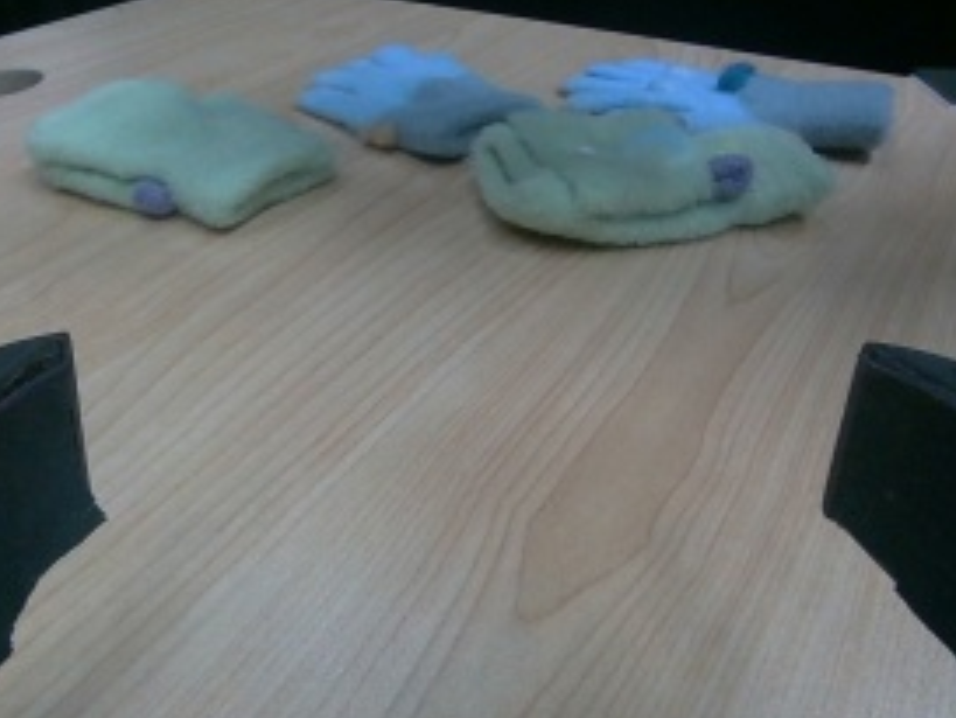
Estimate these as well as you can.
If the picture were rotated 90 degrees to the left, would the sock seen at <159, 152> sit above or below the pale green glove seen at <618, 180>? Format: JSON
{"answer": "below"}
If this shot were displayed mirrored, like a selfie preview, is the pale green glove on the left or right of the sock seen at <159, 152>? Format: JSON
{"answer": "left"}
